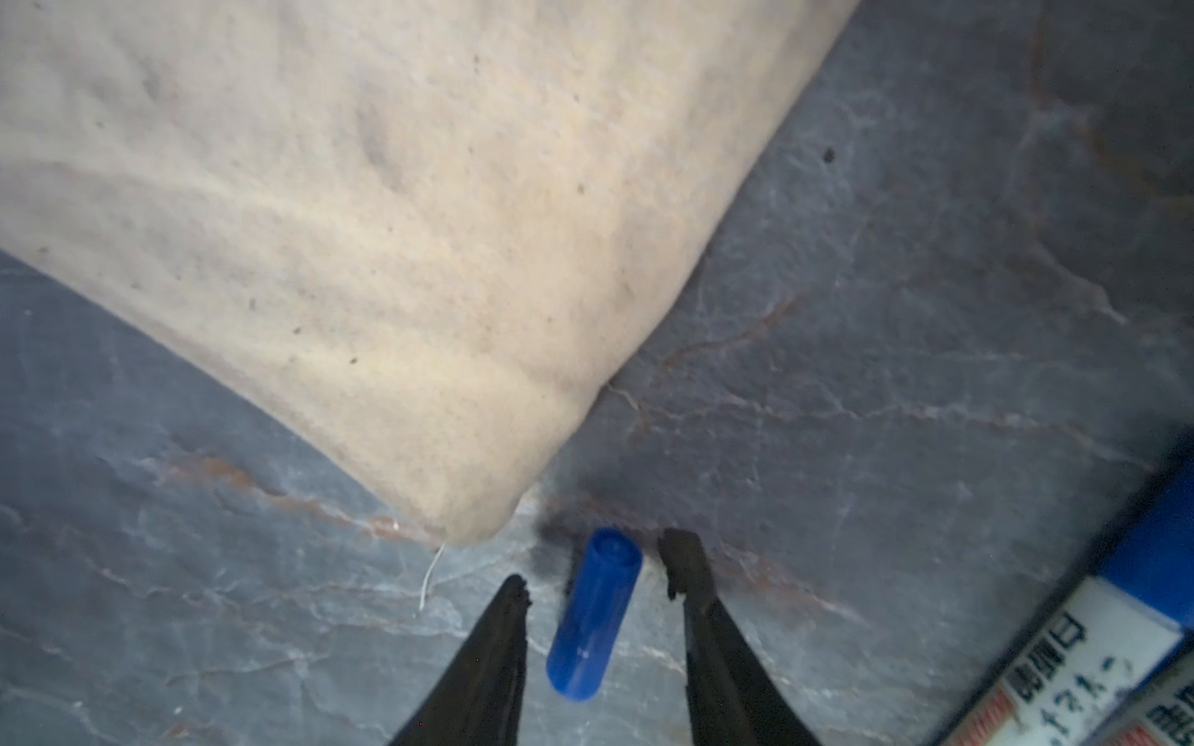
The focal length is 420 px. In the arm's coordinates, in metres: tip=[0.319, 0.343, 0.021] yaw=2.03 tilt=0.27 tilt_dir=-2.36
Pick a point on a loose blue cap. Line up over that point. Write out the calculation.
Loose blue cap: at (591, 614)
Where the gripper would land: (599, 598)
Offset right in the image ≈ -0.002 m
Offset up in the image ≈ -0.001 m
Image right, in the arm's axes = (cos(yaw), sin(yaw)) = (cos(2.03), sin(2.03)) = (-0.443, 0.896)
Image up, in the arm's axes = (-sin(yaw), cos(yaw)) = (-0.896, -0.443)
Move = offset right · image right + offset up · image up = -0.002 · (-0.443, 0.896) + (-0.001) · (-0.896, -0.443) = (0.002, -0.001) m
Goal = tip + move = (0.319, 0.343) + (0.002, -0.001) = (0.321, 0.342) m
Distance to move = √(0.002² + (-0.001)²) = 0.002 m
Lined up to begin with (within 0.02 m)? 0.002 < 0.02, so yes
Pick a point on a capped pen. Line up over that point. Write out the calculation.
Capped pen: at (1098, 645)
Where the gripper would land: (599, 598)
Offset right in the image ≈ 0.102 m
Offset up in the image ≈ -0.002 m
Image right, in the arm's axes = (cos(yaw), sin(yaw)) = (cos(2.03), sin(2.03)) = (-0.443, 0.896)
Image up, in the arm's axes = (-sin(yaw), cos(yaw)) = (-0.896, -0.443)
Move = offset right · image right + offset up · image up = 0.102 · (-0.443, 0.896) + (-0.002) · (-0.896, -0.443) = (-0.043, 0.092) m
Goal = tip + move = (0.319, 0.343) + (-0.043, 0.092) = (0.276, 0.435) m
Distance to move = √((-0.043)² + 0.092²) = 0.102 m
Lined up to begin with (within 0.02 m)? 0.102 ≥ 0.02, so no
